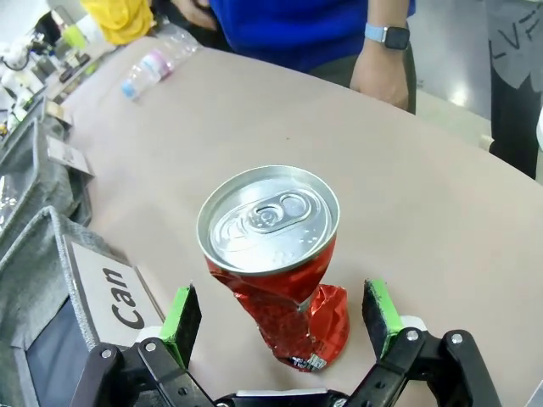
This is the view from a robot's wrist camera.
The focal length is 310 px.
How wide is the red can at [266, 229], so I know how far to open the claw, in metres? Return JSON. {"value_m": 0.040}
